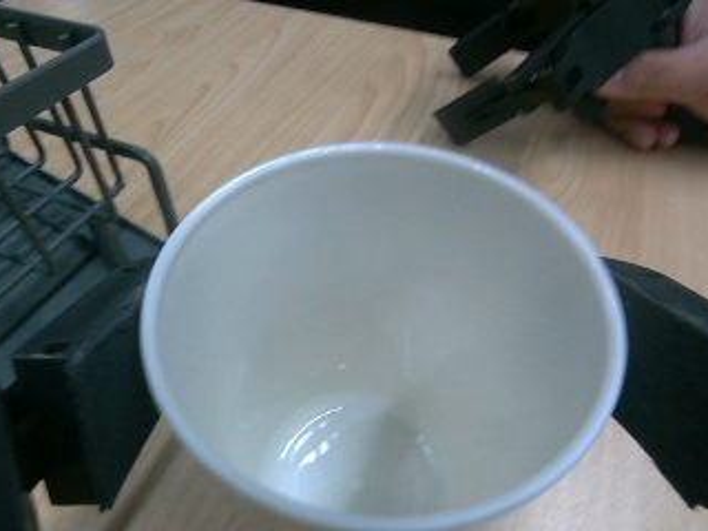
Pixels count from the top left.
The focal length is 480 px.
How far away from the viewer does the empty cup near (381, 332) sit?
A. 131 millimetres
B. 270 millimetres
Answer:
A. 131 millimetres
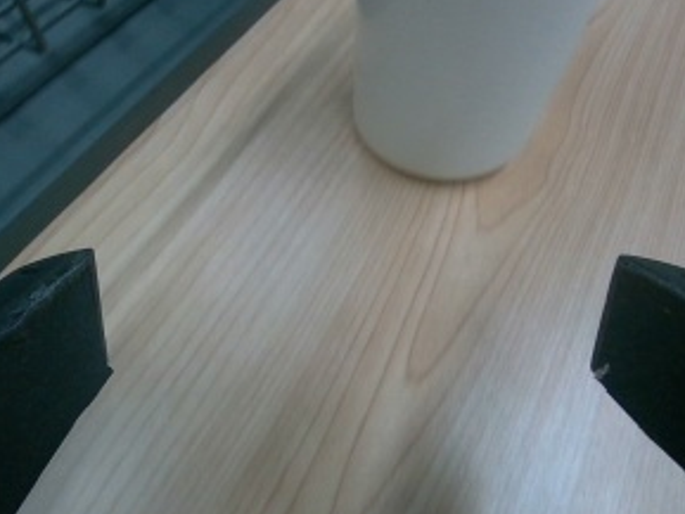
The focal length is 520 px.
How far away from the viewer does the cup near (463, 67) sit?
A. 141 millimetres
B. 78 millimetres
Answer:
A. 141 millimetres
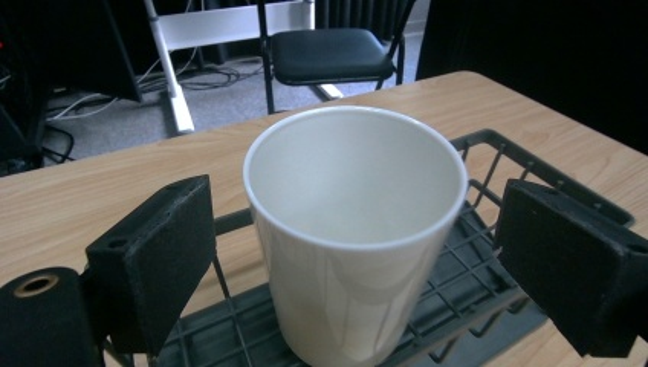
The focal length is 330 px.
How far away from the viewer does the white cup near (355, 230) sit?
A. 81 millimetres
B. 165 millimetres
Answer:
B. 165 millimetres
